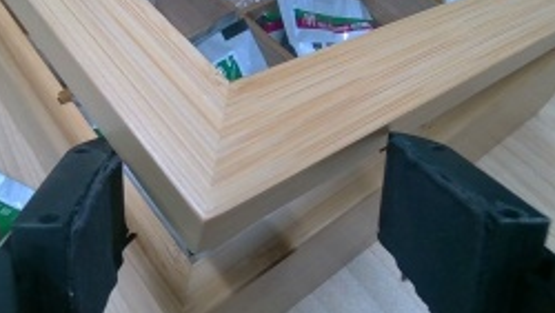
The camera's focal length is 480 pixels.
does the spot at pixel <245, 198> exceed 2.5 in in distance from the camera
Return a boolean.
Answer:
True
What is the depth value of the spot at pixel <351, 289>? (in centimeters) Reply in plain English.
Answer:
Looking through the camera, the spot at pixel <351, 289> is about 20.3 cm away.
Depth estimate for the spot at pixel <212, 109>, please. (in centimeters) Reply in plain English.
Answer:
The depth of the spot at pixel <212, 109> is 9.2 cm.
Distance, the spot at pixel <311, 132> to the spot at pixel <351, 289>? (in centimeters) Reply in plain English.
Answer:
The 3D distance between the spot at pixel <311, 132> and the spot at pixel <351, 289> comes to 12.5 cm.
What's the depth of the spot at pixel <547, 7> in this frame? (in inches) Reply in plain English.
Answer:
The depth of the spot at pixel <547, 7> is 6.8 in.
